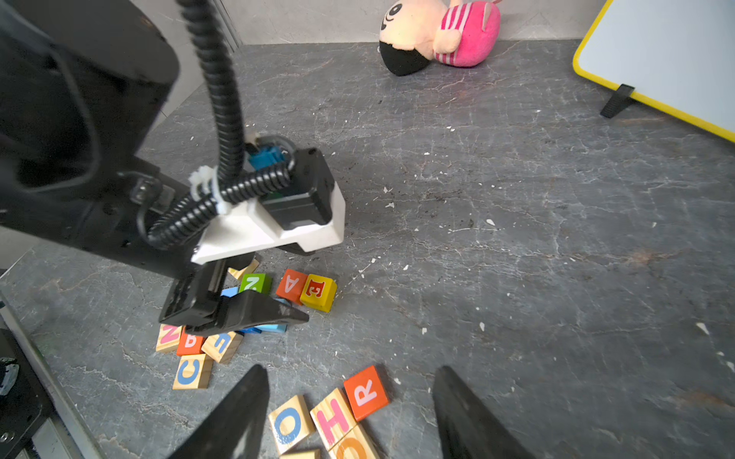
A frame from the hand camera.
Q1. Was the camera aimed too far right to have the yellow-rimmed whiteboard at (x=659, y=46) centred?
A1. no

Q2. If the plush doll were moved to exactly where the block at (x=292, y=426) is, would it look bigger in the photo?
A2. yes

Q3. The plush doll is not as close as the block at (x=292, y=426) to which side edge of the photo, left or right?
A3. left

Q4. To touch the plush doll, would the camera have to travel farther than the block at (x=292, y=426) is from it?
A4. yes

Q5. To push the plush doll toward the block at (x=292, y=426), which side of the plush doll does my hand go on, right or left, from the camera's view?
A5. right

